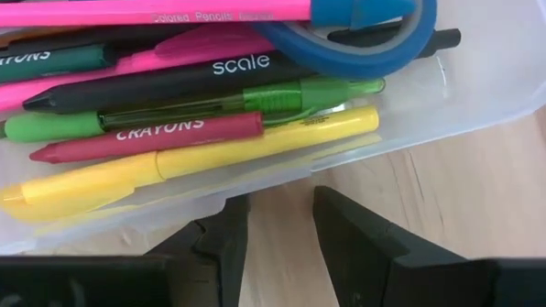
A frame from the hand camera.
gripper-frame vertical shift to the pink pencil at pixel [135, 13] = 6 cm up
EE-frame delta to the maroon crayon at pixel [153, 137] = 4 cm left / 2 cm up / 0 cm back
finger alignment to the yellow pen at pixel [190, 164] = 3 cm left / 2 cm up
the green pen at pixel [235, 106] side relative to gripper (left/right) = left
